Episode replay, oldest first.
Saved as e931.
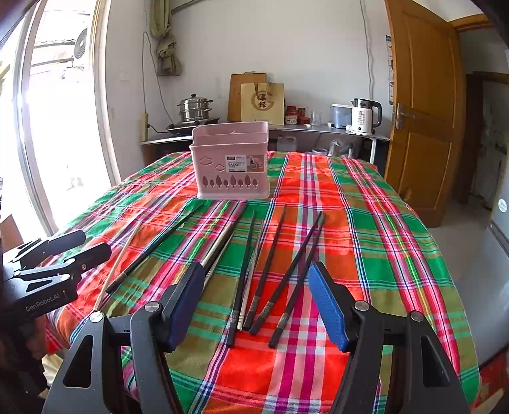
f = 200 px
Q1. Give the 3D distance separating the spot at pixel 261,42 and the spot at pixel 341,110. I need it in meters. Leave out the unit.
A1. 0.90

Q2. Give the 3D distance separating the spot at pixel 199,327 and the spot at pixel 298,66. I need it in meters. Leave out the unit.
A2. 1.80

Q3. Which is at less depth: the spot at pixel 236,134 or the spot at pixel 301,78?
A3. spot at pixel 236,134

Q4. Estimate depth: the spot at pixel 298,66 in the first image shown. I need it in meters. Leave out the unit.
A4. 1.36

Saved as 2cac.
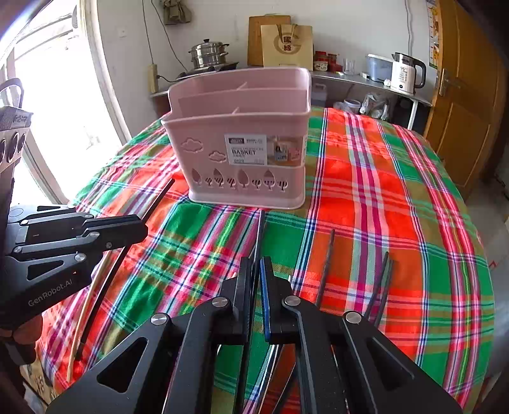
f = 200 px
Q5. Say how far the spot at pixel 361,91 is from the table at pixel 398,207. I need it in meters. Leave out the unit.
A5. 1.36

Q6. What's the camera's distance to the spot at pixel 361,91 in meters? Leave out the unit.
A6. 1.05

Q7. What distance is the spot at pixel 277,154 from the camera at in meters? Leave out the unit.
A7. 0.17

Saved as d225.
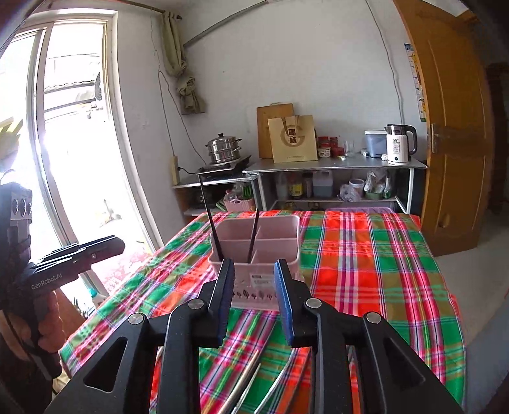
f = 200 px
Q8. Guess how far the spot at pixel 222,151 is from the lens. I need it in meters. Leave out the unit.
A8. 1.45

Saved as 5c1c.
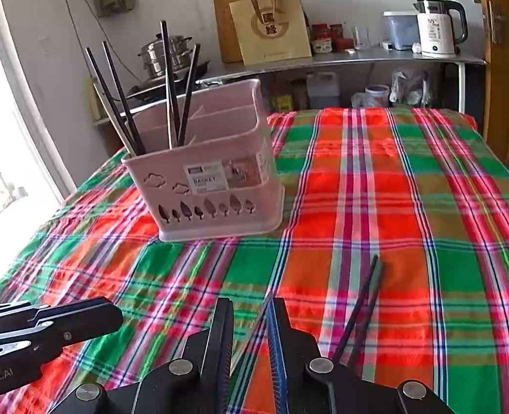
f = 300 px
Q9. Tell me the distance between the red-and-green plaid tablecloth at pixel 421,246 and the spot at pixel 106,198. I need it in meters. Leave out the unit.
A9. 0.48

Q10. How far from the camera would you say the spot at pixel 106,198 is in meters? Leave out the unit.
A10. 0.48

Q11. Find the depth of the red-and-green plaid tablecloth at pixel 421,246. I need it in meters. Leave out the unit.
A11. 0.24

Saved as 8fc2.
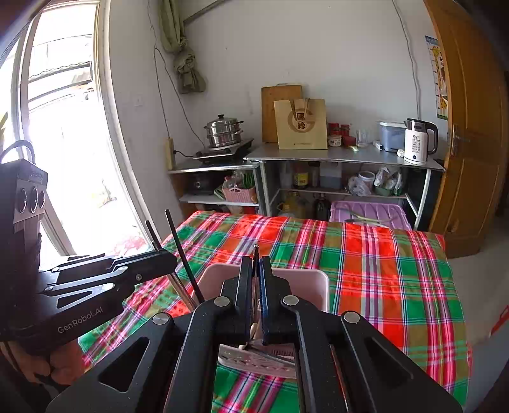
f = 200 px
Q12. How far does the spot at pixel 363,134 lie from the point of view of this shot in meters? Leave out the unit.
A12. 1.09

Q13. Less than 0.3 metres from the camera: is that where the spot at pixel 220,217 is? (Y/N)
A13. N.

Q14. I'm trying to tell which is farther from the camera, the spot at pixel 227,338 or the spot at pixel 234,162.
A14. spot at pixel 234,162

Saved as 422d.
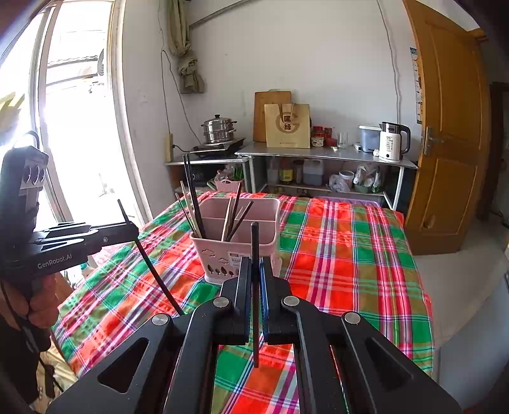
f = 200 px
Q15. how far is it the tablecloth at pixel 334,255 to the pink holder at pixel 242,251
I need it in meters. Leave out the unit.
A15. 0.22

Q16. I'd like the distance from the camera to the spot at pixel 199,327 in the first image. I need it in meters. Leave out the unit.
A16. 0.17

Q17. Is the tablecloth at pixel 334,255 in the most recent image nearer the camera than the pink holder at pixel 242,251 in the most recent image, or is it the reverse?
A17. pink holder

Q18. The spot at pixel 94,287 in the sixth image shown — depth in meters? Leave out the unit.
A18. 0.34

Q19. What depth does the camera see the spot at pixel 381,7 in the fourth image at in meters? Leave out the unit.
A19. 1.18

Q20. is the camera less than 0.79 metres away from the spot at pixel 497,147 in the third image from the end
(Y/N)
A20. N.

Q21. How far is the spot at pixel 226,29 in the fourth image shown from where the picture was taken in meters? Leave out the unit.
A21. 1.41

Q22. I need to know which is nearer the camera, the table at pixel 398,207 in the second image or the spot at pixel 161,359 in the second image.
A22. spot at pixel 161,359 in the second image

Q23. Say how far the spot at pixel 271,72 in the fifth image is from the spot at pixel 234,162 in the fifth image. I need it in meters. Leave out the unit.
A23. 0.78

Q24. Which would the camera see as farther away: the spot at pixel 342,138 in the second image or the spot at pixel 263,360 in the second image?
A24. spot at pixel 342,138 in the second image

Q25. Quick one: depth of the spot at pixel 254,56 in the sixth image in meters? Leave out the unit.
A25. 1.27

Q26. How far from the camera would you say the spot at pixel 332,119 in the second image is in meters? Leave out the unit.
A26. 0.38

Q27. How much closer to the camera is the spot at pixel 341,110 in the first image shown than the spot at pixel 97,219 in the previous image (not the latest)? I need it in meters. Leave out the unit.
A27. 1.26

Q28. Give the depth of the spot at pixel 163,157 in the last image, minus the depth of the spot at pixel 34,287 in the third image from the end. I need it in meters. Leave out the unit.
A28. 1.11

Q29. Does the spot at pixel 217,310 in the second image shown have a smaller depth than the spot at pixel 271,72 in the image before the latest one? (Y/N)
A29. Y.

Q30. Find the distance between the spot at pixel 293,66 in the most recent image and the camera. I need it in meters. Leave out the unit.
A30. 1.22

